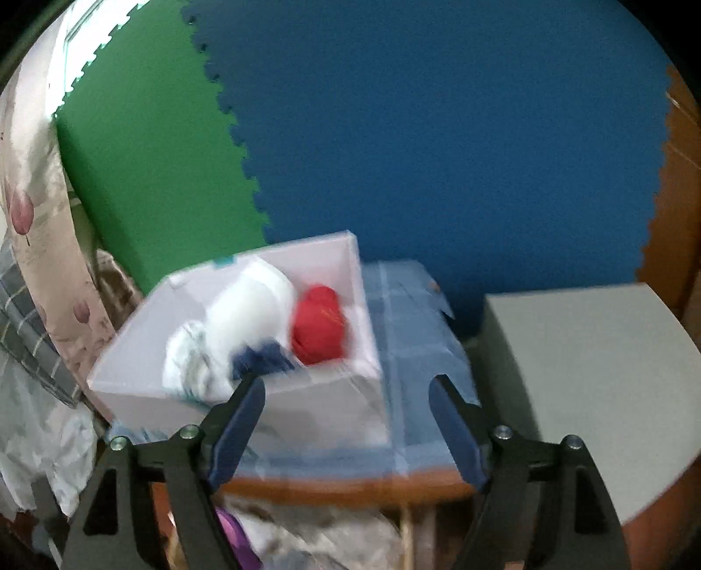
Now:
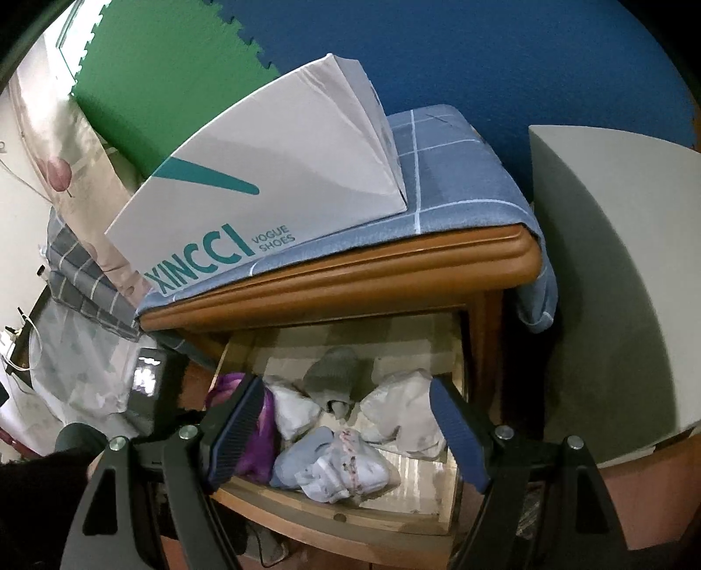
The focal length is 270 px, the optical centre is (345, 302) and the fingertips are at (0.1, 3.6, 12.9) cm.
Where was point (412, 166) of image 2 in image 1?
[390, 380]
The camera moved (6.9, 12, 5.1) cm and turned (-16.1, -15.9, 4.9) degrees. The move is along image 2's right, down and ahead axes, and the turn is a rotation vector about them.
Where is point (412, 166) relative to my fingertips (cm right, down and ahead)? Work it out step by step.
In image 1: (390, 380)
Lens distortion: too large to triangulate
Estimated depth ≈ 21.3 cm
Right of the camera ≈ 5.9 cm
Down from the camera ≈ -12.1 cm
From the fingertips = (right, down, depth) - fingertips = (5.9, -12.1, 21.3) - (0.1, 3.6, 12.9) = (5.8, -15.7, 8.4) cm
Between the fingers? no
